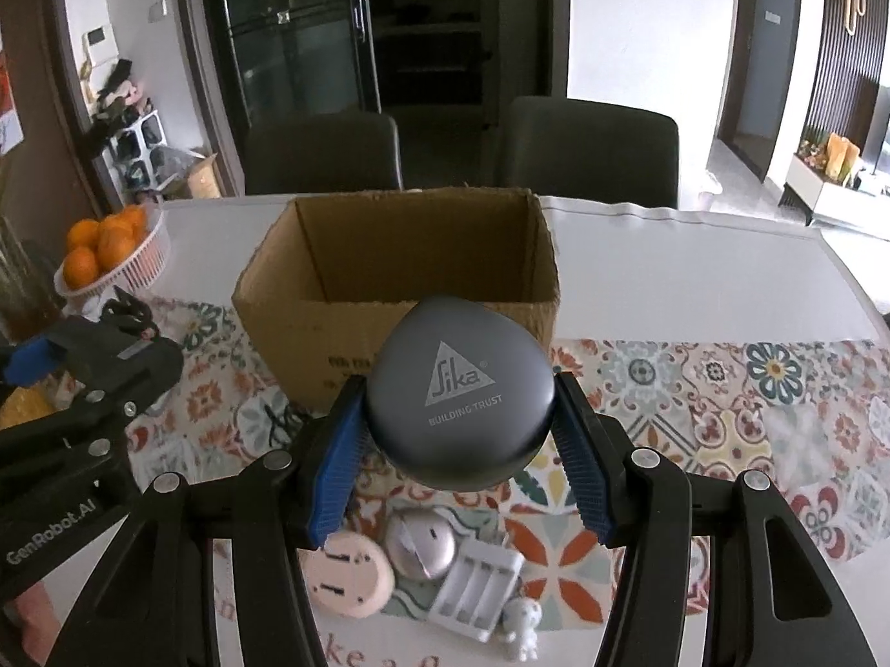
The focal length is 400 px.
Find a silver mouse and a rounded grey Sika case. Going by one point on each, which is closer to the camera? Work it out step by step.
Silver mouse: at (421, 546), depth ≈ 23.5 cm
Rounded grey Sika case: at (458, 404), depth ≈ 9.7 cm
Comparison: 9.7 < 23.5
Closer: rounded grey Sika case
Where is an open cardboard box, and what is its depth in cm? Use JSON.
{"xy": [402, 275], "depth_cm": 40.9}
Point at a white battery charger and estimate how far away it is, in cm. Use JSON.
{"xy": [476, 588], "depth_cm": 22.2}
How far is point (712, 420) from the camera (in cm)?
31.8
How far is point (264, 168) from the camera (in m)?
0.74
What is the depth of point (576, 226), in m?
0.57
